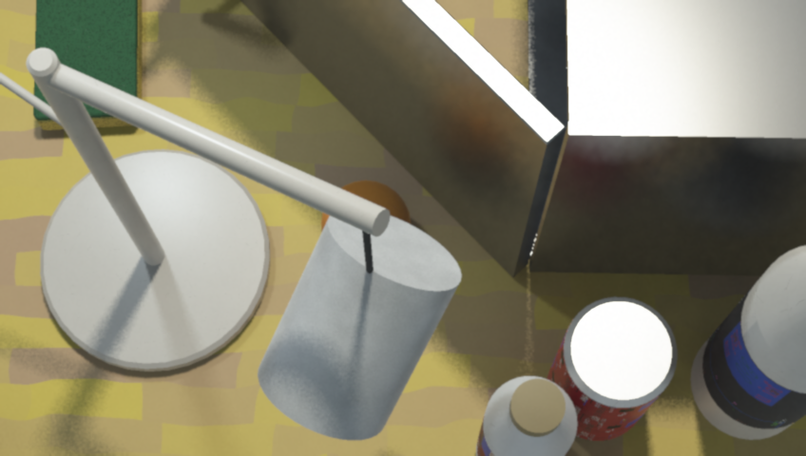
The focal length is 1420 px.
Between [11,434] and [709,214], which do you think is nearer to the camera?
[709,214]

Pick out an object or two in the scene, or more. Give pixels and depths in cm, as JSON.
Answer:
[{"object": "can", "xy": [614, 365], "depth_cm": 82.1}, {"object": "bottle", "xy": [527, 420], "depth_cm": 77.5}]

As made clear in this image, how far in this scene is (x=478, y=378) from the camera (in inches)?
37.11

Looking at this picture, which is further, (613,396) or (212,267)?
(212,267)

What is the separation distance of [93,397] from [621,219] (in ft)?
1.197

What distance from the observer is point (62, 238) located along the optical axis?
95.9 cm

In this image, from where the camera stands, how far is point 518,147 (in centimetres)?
76.5

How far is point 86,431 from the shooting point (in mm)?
933

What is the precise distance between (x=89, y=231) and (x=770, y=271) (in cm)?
45.3

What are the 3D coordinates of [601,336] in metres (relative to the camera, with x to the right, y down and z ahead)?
(0.115, 0.063, 0.826)

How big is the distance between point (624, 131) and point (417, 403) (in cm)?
28.7

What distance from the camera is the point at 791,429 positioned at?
93.1 centimetres

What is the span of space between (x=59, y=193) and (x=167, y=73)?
114 mm

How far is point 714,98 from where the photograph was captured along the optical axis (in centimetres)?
73.3

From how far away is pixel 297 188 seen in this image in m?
0.595

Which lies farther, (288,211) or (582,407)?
(288,211)

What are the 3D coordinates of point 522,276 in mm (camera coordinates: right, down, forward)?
(81, 33, 964)

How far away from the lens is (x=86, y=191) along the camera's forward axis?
970 mm
